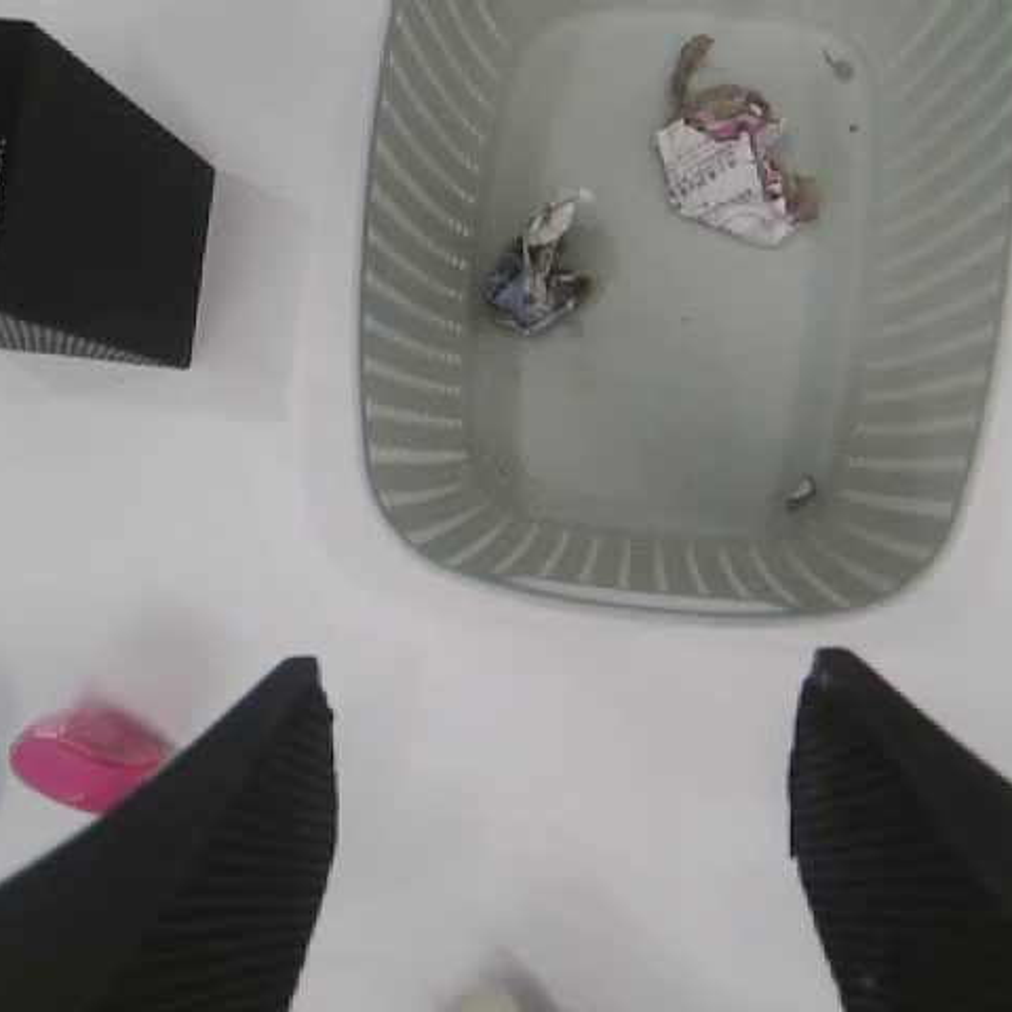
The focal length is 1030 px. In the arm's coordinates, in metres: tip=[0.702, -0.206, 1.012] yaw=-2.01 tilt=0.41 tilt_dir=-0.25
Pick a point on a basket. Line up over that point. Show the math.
Basket: at (414, 315)
Going straight down, the gripper lands at: (598, 534)
Error right in the picture ≈ -0.052 m
Error up in the picture ≈ 0.065 m
Picture right, in the arm's axes = (cos(yaw), sin(yaw)) = (cos(-2.01), sin(-2.01)) = (-0.425, -0.905)
Picture up, in the arm's axes = (-sin(yaw), cos(yaw)) = (0.905, -0.425)
Move = error right × picture right + error up × picture up = -0.052 × (-0.425, -0.905) + 0.065 × (0.905, -0.425) = (0.081, 0.019) m
Goal = tip + move = (0.702, -0.206) + (0.081, 0.019) = (0.783, -0.187) m
Distance to move = √(0.081² + 0.019²) = 0.083 m
Already lined up (within 0.02 m)? 0.083 ≥ 0.02, so no
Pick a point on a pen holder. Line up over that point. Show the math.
Pen holder: at (39, 199)
Going straight down, the gripper lands at: (598, 534)
Error right in the picture ≈ -0.134 m
Error up in the picture ≈ 0.088 m
Picture right, in the arm's axes = (cos(yaw), sin(yaw)) = (cos(-2.01), sin(-2.01)) = (-0.425, -0.905)
Picture up, in the arm's axes = (-sin(yaw), cos(yaw)) = (0.905, -0.425)
Move = error right × picture right + error up × picture up = -0.134 × (-0.425, -0.905) + 0.088 × (0.905, -0.425) = (0.137, 0.084) m
Goal = tip + move = (0.702, -0.206) + (0.137, 0.084) = (0.839, -0.122) m
Distance to move = √(0.137² + 0.084²) = 0.161 m
Already lined up (within 0.02 m)? 0.161 ≥ 0.02, so no
